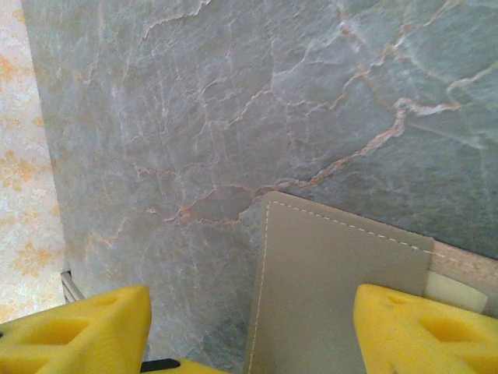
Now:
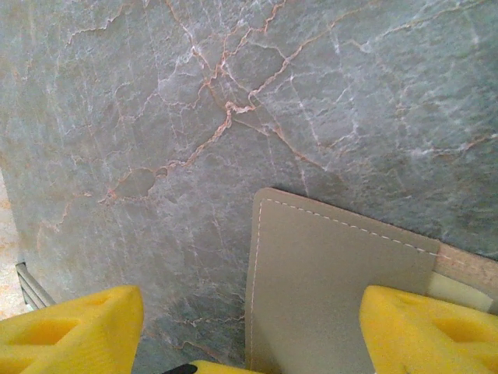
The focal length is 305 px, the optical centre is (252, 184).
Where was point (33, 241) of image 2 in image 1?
[81, 252]
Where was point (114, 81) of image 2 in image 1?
[203, 78]
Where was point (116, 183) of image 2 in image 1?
[191, 201]
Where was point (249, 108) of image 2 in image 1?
[446, 107]
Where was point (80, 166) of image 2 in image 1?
[145, 178]
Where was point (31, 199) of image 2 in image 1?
[82, 209]
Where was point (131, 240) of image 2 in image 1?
[205, 270]
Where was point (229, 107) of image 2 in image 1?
[404, 107]
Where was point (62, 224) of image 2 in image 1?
[116, 240]
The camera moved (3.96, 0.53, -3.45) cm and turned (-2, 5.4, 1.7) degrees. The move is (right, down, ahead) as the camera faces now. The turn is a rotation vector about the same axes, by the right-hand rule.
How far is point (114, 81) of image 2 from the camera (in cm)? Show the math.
Same point in image 1: (203, 78)
Lens distortion: small
Without the rotation = (203, 78) rotated by (2, -5.4, -1.7) degrees = (169, 66)
Parallax in x = 169 - 114 = 55 px
Pixels from centre = 169 - 252 = -83 px
Depth = (focal length * move right - pixels from centre * move ahead) / parallax = (305 * 3.96 - (-83) * (-3.45)) / 55 = (1207.8 - 286.35) / 55 = 921.45 / 55 = 16.8 cm
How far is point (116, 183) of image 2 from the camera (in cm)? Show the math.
Same point in image 1: (191, 201)
Lens distortion: small
Without the rotation = (191, 201) rotated by (2, -5.4, -1.7) degrees = (161, 193)
Parallax in x = 161 - 116 = 45 px
Pixels from centre = 161 - 252 = -91 px
Depth = (focal length * move right - pixels from centre * move ahead) / parallax = (305 * 3.96 - (-91) * (-3.45)) / 45 = (1207.8 - 313.95) / 45 = 893.85 / 45 = 19.9 cm
